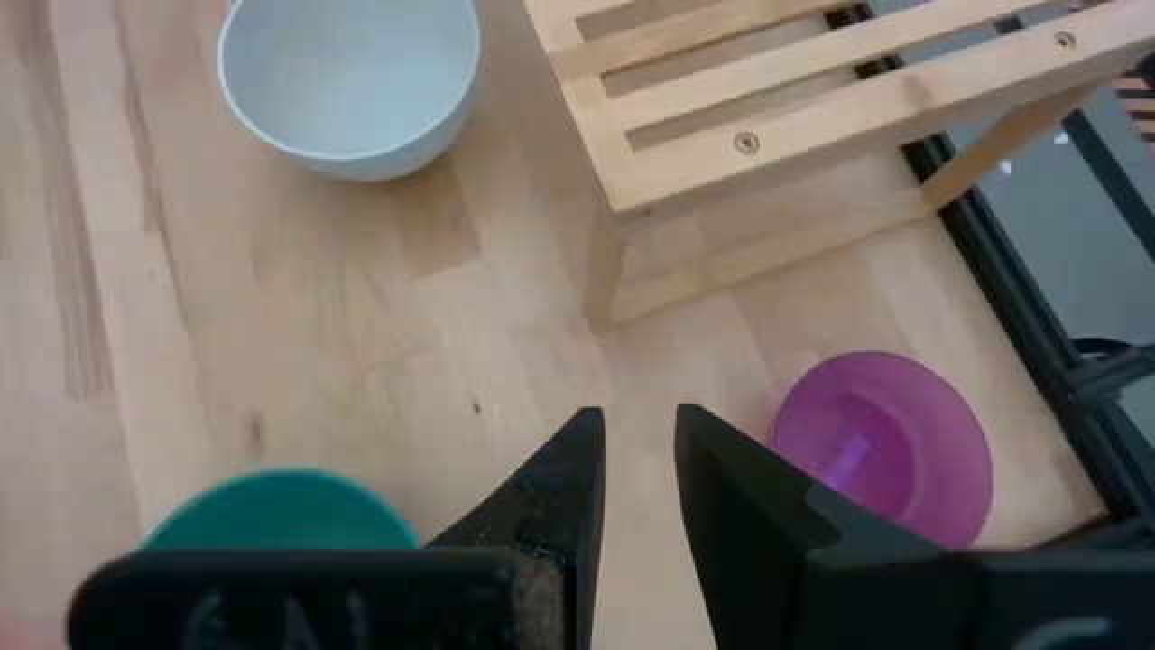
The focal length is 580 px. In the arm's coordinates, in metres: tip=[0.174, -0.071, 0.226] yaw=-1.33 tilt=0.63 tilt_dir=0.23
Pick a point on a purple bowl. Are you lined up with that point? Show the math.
Purple bowl: at (883, 450)
Going straight down, the gripper lands at: (594, 473)
Offset right in the image ≈ 0.174 m
Offset up in the image ≈ 0.014 m
Image right, in the arm's axes = (cos(yaw), sin(yaw)) = (cos(-1.33), sin(-1.33)) = (0.238, -0.971)
Image up, in the arm's axes = (-sin(yaw), cos(yaw)) = (0.971, 0.238)
Move = offset right · image right + offset up · image up = 0.174 · (0.238, -0.971) + 0.014 · (0.971, 0.238) = (0.055, -0.166) m
Goal = tip + move = (0.174, -0.071) + (0.055, -0.166) = (0.229, -0.237) m
Distance to move = √(0.055² + (-0.166)²) = 0.175 m
Lined up (within 0.02 m)? 0.175 ≥ 0.02, so no
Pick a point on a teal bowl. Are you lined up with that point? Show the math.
Teal bowl: at (280, 510)
Going straight down, the gripper lands at: (594, 473)
Offset right in the image ≈ -0.172 m
Offset up in the image ≈ -0.022 m
Image right, in the arm's axes = (cos(yaw), sin(yaw)) = (cos(-1.33), sin(-1.33)) = (0.238, -0.971)
Image up, in the arm's axes = (-sin(yaw), cos(yaw)) = (0.971, 0.238)
Move = offset right · image right + offset up · image up = -0.172 · (0.238, -0.971) + (-0.022) · (0.971, 0.238) = (-0.062, 0.162) m
Goal = tip + move = (0.174, -0.071) + (-0.062, 0.162) = (0.112, 0.091) m
Distance to move = √((-0.062)² + 0.162²) = 0.173 m
Lined up (within 0.02 m)? 0.173 ≥ 0.02, so no
